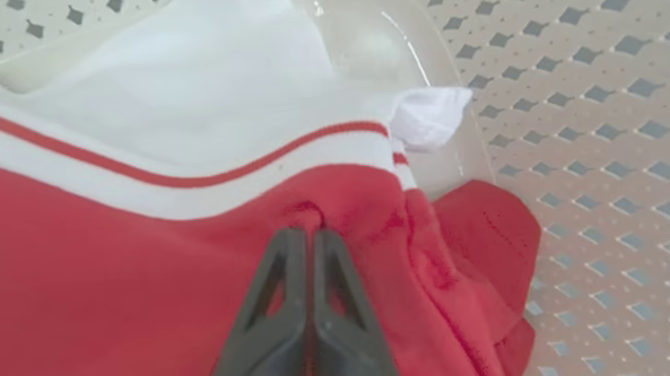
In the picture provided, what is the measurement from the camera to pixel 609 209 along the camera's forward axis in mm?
185

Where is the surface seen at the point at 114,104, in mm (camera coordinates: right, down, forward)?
(-70, -26, 170)

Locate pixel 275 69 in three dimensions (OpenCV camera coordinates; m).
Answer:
(-0.020, -0.040, 0.184)

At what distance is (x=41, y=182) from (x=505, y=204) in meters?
0.164

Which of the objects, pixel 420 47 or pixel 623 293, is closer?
pixel 623 293

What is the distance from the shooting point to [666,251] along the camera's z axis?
171mm

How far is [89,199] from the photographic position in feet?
0.505

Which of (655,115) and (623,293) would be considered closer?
(655,115)

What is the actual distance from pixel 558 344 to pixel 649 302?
0.145 feet

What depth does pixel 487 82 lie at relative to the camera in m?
0.205

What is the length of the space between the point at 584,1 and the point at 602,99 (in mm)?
31

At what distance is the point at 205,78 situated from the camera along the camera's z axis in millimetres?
178

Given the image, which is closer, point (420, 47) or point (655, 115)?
point (655, 115)

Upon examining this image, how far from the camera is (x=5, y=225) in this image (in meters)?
0.147

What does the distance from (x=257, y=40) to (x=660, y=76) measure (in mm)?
119

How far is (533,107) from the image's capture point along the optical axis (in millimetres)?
194

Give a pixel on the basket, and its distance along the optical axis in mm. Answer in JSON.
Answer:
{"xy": [595, 23], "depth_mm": 157}

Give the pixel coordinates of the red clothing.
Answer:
(53,338)

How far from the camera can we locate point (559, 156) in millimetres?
194
